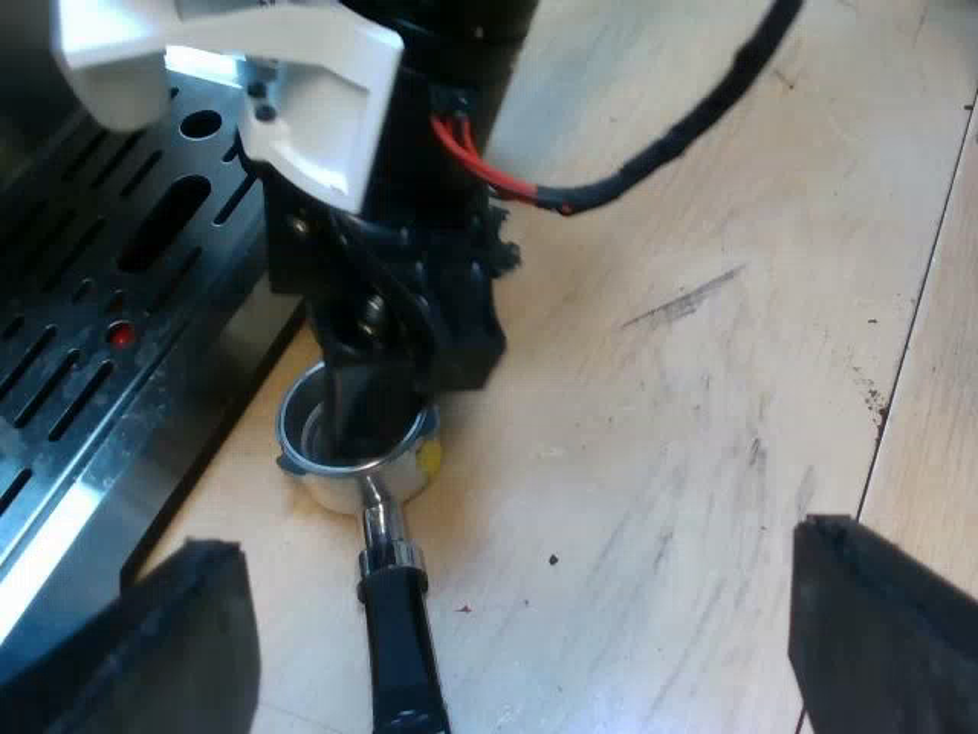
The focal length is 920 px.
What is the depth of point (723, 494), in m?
0.369
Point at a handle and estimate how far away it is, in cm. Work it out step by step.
Location: (408, 704)
Edges: (370, 656), (432, 648)
Size in the image = √((432 - 370)² + (656 - 648)²) = 63 px
True size ≈ 2.1 cm
Distance = focal length · true size / size in the image = 920 · 2.1 / 63 = 30.7 cm
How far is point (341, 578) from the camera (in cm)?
35.9
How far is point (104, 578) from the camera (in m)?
0.334
